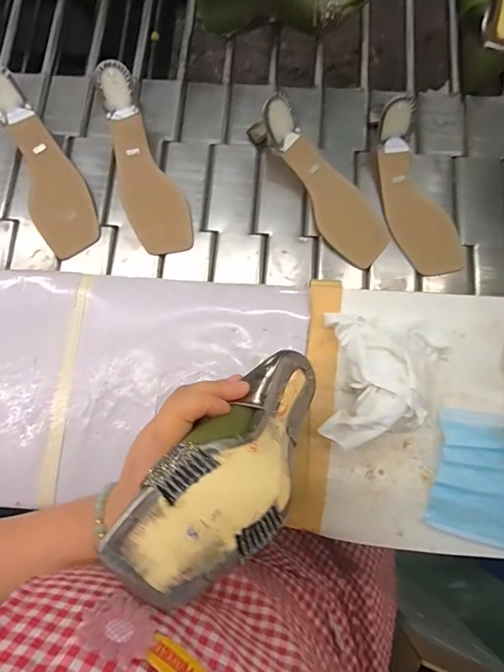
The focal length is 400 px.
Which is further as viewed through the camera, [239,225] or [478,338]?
[239,225]

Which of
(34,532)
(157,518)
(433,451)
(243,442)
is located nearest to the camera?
(157,518)

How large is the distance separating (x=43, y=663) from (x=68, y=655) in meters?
0.011

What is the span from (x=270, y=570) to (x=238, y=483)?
0.671 ft

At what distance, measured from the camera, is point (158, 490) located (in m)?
0.228

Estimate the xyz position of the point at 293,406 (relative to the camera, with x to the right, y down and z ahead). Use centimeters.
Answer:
(3.4, 5.9, 33.2)

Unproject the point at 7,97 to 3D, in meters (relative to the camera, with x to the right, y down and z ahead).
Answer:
(-0.292, -0.285, 0.477)

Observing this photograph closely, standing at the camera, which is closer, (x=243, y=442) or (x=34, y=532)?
(x=243, y=442)

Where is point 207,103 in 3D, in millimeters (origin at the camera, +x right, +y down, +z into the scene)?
(-60, -315, 542)

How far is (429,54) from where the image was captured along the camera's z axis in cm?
80.8

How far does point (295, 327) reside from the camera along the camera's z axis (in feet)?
1.385

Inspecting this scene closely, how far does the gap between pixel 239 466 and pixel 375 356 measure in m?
0.187

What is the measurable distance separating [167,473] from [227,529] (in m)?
0.051

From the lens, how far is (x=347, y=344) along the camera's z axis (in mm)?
380

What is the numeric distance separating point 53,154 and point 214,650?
53.7 cm

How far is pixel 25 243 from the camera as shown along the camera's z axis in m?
0.500

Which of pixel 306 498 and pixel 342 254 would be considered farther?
pixel 342 254

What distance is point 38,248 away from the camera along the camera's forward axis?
1.638 feet

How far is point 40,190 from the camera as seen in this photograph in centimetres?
50.5

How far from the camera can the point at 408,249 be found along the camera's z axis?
498mm

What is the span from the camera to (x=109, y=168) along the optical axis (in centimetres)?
52.6

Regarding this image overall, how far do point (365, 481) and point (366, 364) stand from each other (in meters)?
0.118

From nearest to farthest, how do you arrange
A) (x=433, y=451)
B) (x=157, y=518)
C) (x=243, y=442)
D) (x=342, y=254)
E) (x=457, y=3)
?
(x=157, y=518)
(x=243, y=442)
(x=433, y=451)
(x=342, y=254)
(x=457, y=3)
